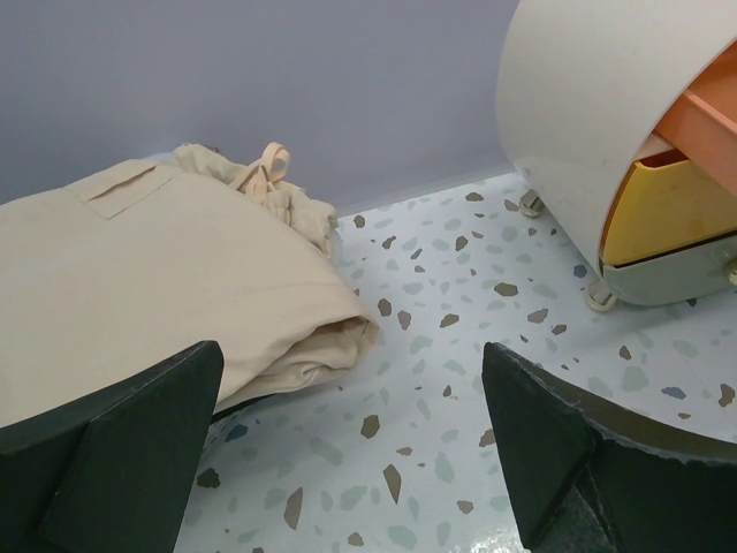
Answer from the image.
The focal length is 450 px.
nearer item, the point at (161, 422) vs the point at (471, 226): The point at (161, 422)
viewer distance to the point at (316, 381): 0.273 meters
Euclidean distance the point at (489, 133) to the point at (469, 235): 0.137 meters
